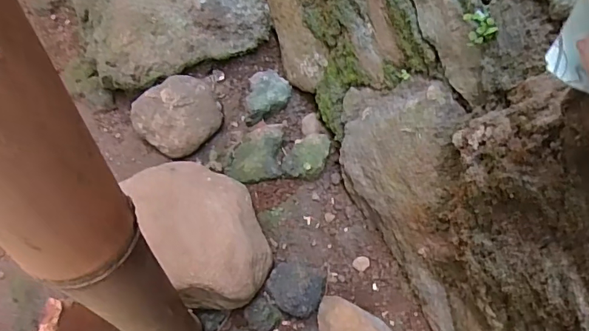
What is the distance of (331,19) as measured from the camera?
26.07 inches

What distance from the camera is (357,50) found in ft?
2.05

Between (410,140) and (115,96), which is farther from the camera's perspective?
(115,96)

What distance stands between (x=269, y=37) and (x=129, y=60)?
9.78 inches

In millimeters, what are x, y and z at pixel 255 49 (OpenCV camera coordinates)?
(-72, -214, 877)

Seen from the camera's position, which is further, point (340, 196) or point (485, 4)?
point (340, 196)

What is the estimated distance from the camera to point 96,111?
2.800ft

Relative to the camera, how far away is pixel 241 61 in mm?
874

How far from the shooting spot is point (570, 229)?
333 mm

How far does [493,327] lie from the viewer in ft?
1.46

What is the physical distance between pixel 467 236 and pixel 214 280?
0.30m

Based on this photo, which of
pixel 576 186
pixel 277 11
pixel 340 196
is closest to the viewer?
pixel 576 186

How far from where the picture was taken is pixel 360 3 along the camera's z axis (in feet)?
1.96

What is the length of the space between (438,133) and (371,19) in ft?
0.60

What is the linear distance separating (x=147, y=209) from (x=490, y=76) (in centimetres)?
44.7

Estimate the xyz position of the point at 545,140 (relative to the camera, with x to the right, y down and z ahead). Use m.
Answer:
(0.179, -0.018, 0.339)

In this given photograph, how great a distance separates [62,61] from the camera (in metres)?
0.92

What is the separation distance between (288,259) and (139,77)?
40.4 centimetres

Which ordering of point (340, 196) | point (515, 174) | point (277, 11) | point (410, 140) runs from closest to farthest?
point (515, 174)
point (410, 140)
point (340, 196)
point (277, 11)

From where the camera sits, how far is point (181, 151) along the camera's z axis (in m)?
0.76

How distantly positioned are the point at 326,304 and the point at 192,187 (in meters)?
0.23

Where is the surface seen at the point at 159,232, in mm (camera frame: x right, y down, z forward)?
(-172, 86, 609)

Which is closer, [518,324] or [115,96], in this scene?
[518,324]
